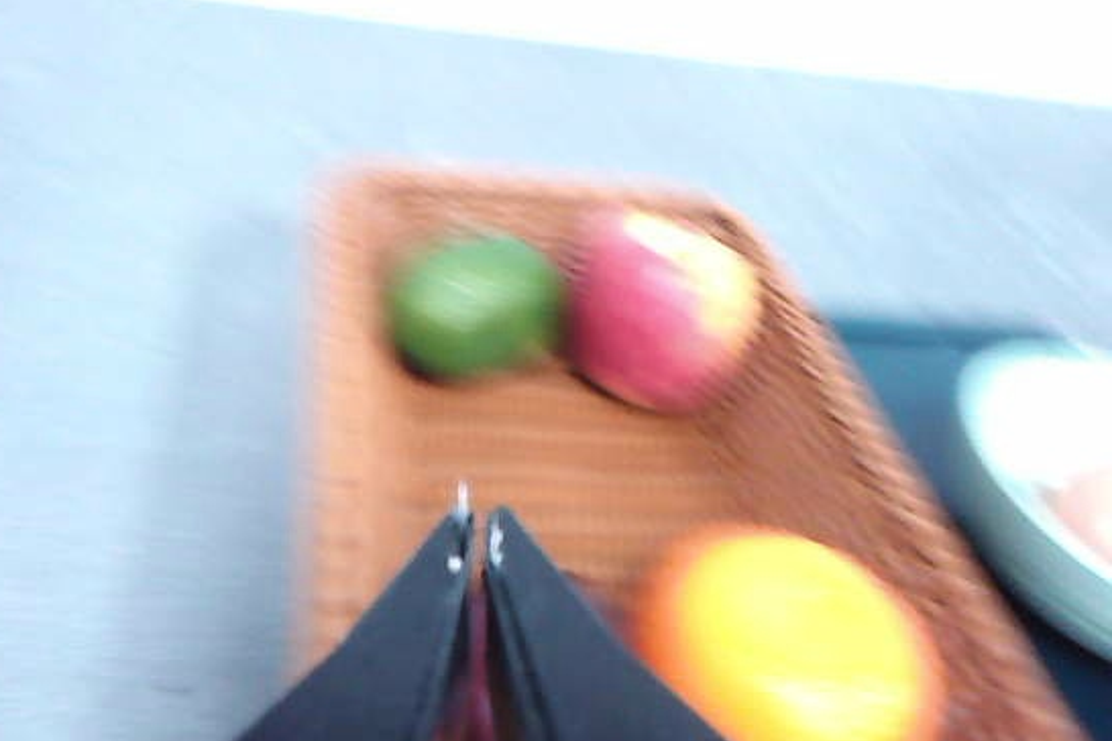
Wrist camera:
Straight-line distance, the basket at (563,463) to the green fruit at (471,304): 0.072 meters.
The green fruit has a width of 0.071 meters.
